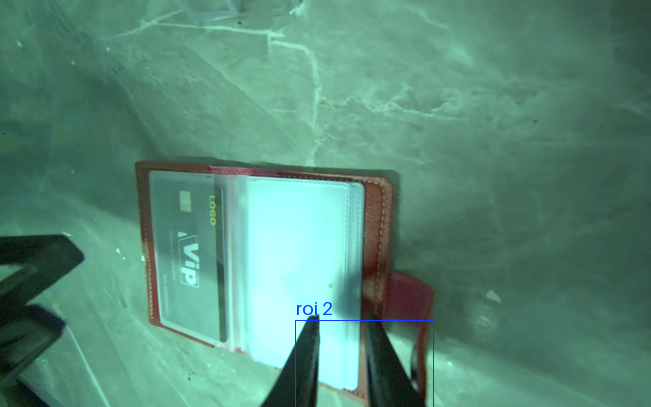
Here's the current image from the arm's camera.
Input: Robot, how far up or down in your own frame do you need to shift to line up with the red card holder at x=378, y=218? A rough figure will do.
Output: In the wrist camera image, the vertical offset of the red card holder at x=378, y=218 from the gripper's pointing line is 0.03m up.
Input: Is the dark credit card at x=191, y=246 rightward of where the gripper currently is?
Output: No
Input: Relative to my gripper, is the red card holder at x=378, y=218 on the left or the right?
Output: In this image, the red card holder at x=378, y=218 sits on the gripper's right.
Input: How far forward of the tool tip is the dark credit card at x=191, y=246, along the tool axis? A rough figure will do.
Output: The fingertips would draw even with the dark credit card at x=191, y=246 after a forward move of 0.05m.
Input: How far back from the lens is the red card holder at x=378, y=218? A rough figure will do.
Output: Looking through the camera, the red card holder at x=378, y=218 is about 0.10m away.
